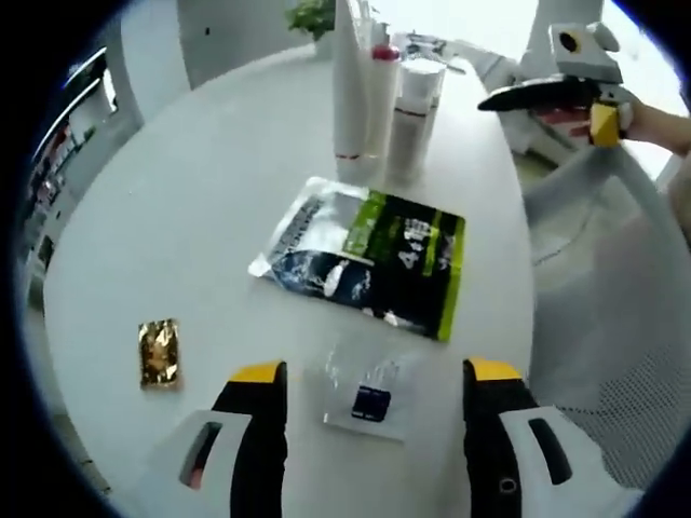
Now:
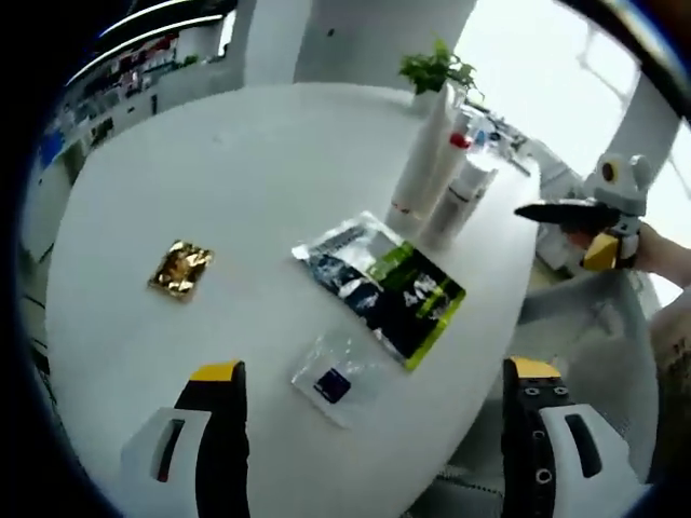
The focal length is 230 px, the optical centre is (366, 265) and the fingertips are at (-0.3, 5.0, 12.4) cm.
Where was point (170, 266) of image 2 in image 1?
[147, 357]
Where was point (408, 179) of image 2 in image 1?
[344, 122]
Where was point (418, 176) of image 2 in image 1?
[354, 113]
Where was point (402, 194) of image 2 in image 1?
[344, 141]
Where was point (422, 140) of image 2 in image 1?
[342, 73]
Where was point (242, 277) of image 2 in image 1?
[216, 330]
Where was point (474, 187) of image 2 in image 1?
[426, 96]
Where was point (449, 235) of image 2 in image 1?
[418, 161]
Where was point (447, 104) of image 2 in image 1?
[354, 21]
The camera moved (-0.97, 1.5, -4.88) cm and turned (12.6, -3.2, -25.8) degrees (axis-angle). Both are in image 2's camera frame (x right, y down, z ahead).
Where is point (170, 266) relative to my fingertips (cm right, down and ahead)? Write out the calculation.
Match in image 1: (147, 357)
Lens distortion: too large to triangulate
Depth by eye ~ 16.9 cm
Right of the camera ~ -20.0 cm
Down from the camera ~ 0.1 cm
Offset = (right, down, depth) - fingertips = (-20.0, 0.1, 16.9) - (-0.3, 5.0, 12.4) = (-19.7, -4.9, 4.5) cm
Would closing now pinch that exact spot? no
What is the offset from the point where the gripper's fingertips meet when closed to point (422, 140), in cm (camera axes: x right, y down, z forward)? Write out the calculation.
Match in image 1: (342, 73)
Lens distortion: too large to triangulate
Depth by eye ~ 18.8 cm
Right of the camera ~ 5.2 cm
Down from the camera ~ -11.7 cm
Offset = (right, down, depth) - fingertips = (5.2, -11.7, 18.8) - (-0.3, 5.0, 12.4) = (5.5, -16.7, 6.4) cm
Would closing now pinch that exact spot? no
